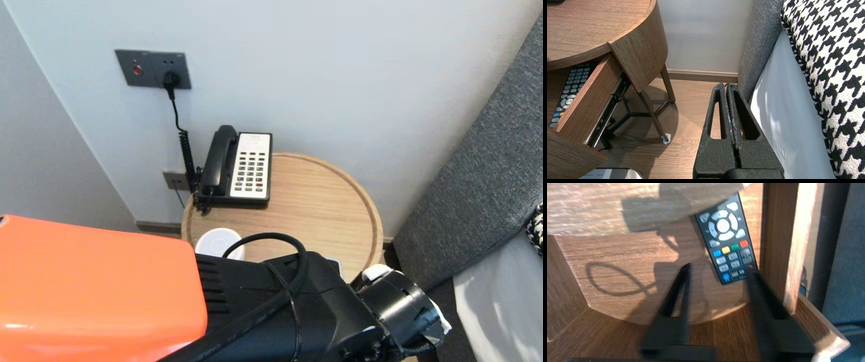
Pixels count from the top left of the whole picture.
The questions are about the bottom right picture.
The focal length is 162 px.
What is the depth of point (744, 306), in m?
0.227
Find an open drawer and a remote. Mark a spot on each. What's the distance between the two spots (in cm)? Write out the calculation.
Open drawer: at (609, 258), depth: about 20.4 cm
Remote: at (726, 240), depth: about 17.9 cm
Offset across the image: about 14.8 cm
Depth offset = 20.4 - 17.9 = 2.5 cm
Straight-line distance = sqrt(offset across the image^2 + depth offset^2) = sqrt(14.8^2 + 2.5^2) = 15.0 cm
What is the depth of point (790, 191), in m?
0.133
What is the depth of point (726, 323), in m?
0.218
